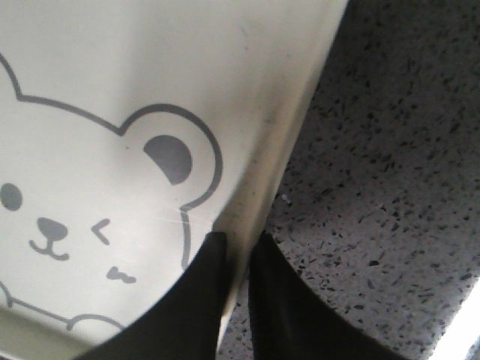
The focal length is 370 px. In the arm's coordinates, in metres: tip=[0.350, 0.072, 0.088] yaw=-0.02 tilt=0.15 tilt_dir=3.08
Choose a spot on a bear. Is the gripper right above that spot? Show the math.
Bear: pixel (99, 195)
Where the gripper would land: (239, 253)
Offset right in the image ≈ -0.052 m
Offset up in the image ≈ 0.013 m
Image right, in the arm's axes = (cos(yaw), sin(yaw)) = (cos(-0.02), sin(-0.02)) = (1.000, -0.020)
Image up, in the arm's axes = (-sin(yaw), cos(yaw)) = (0.020, 1.000)
Move = offset right * image right + offset up * image up = -0.052 * (1.000, -0.020) + 0.013 * (0.020, 1.000) = (-0.052, 0.014) m
Goal = tip + move = (0.350, 0.072) + (-0.052, 0.014) = (0.298, 0.086) m
Distance to move = sqrt((-0.052)^2 + 0.014^2) = 0.054 m
Lined up (within 0.02 m)? 0.054 >= 0.02, so no
